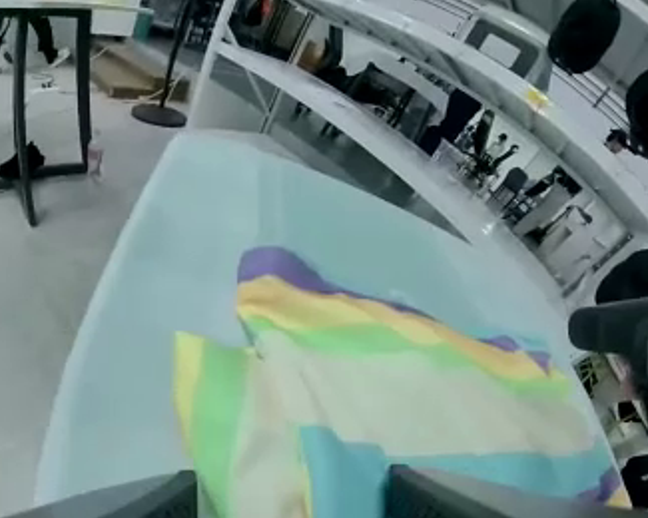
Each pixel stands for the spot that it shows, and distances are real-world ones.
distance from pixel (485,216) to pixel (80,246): 1510 millimeters
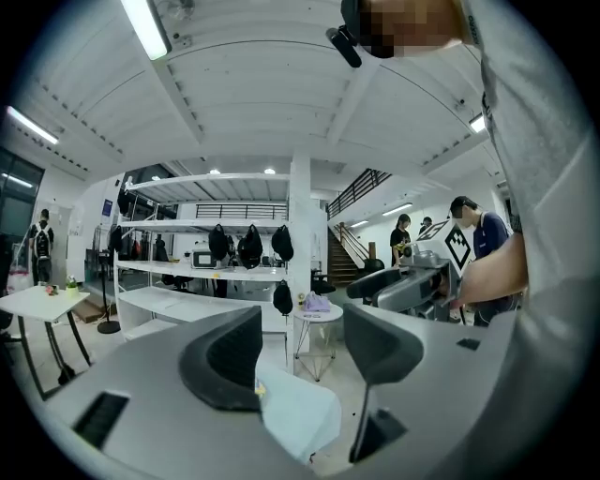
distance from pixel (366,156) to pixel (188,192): 2546 millimeters
